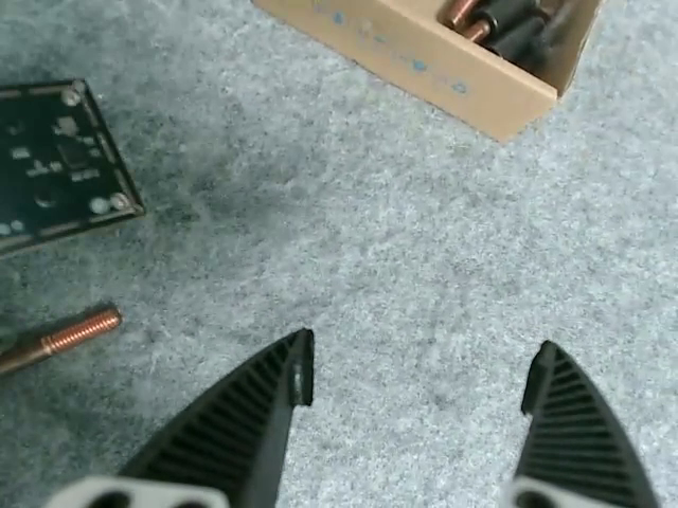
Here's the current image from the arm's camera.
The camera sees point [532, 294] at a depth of 24.8 cm.
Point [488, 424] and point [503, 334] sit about 4.4 cm from each other.
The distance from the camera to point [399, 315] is 23.4 cm.
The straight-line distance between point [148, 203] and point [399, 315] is 12.9 cm.
